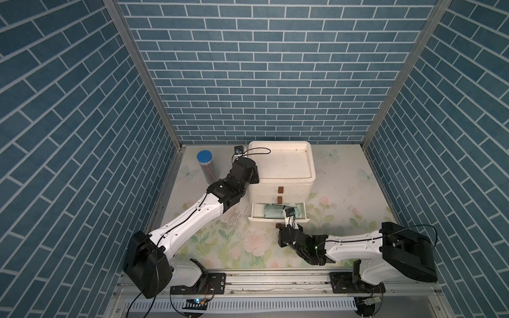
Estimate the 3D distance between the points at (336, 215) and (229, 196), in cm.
62.2
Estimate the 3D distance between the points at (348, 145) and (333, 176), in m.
0.301
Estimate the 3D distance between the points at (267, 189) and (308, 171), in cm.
18.2
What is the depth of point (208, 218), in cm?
51.2
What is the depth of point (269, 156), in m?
0.856
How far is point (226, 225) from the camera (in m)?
0.903
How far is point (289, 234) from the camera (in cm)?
61.6
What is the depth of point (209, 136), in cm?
123.1
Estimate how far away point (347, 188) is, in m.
1.040
